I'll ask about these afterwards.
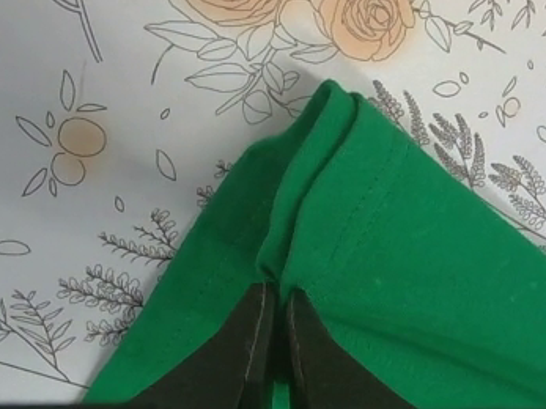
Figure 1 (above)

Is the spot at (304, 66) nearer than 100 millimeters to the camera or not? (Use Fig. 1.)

No

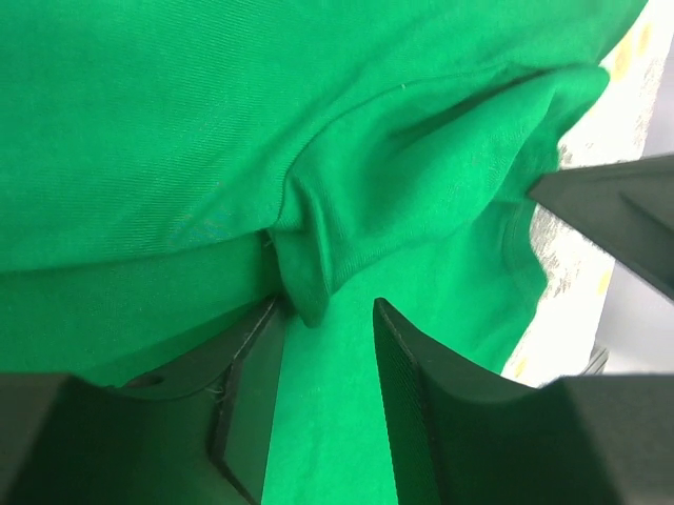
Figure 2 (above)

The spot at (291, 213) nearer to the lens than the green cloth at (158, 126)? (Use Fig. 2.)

No

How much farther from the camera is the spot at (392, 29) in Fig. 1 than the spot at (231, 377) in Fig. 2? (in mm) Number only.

102

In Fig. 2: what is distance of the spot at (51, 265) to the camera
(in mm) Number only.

93

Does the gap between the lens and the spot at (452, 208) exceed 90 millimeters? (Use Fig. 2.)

Yes

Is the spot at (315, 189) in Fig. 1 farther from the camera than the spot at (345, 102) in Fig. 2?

Yes

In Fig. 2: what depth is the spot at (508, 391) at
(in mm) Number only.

65

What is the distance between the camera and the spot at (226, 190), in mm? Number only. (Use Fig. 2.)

119

